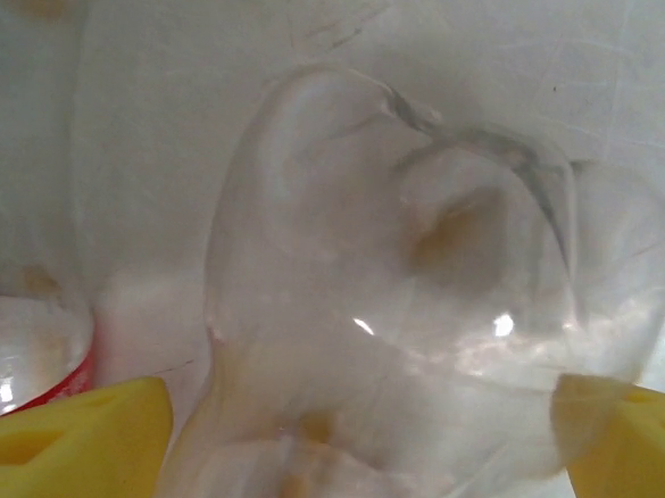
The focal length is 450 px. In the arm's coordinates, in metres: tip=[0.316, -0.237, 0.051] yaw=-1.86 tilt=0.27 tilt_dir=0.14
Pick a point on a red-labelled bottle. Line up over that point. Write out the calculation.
Red-labelled bottle: pixel (34, 342)
Going straight down, the gripper lands at: (370, 348)
Offset right in the image ≈ -0.102 m
Offset up in the image ≈ -0.005 m
Image right, in the arm's axes = (cos(yaw), sin(yaw)) = (cos(-1.86), sin(-1.86)) = (-0.285, -0.958)
Image up, in the arm's axes = (-sin(yaw), cos(yaw)) = (0.958, -0.285)
Move = offset right × image right + offset up × image up = -0.102 × (-0.285, -0.958) + (-0.005) × (0.958, -0.285) = (0.024, 0.099) m
Target = tip + move = (0.316, -0.237) + (0.024, 0.099) = (0.340, -0.138) m
Distance to move = √(0.024² + 0.099²) = 0.102 m
Lined up already (within 0.02 m)? 0.102 ≥ 0.02, so no
